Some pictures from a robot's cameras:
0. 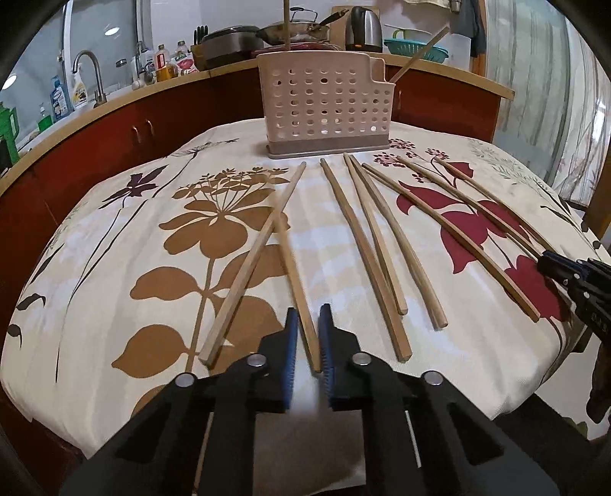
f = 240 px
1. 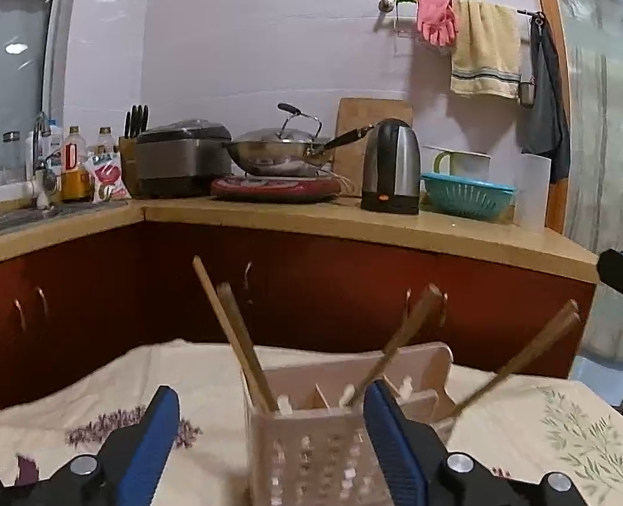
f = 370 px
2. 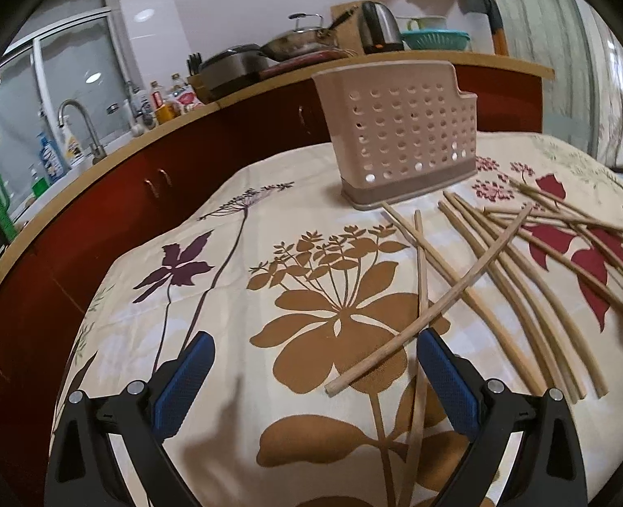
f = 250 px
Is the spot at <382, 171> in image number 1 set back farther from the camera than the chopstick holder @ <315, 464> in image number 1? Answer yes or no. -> Yes.
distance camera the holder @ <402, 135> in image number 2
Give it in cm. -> 21.4 cm.
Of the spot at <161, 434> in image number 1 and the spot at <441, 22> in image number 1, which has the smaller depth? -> The spot at <161, 434> in image number 1.
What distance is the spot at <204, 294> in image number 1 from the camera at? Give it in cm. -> 88.7 cm.
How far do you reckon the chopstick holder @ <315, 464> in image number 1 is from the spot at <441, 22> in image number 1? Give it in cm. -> 121.8 cm.
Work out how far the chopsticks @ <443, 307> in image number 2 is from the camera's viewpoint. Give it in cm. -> 14.1 cm.
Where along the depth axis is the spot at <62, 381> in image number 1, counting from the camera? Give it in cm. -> 64.3 cm.
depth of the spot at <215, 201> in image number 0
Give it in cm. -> 22.6 cm.
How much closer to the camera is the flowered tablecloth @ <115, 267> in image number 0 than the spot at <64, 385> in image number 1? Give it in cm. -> 48.0 cm.
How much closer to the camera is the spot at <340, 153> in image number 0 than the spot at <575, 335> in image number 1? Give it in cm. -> 31.3 cm.
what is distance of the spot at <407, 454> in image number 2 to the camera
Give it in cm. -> 8.8 cm.
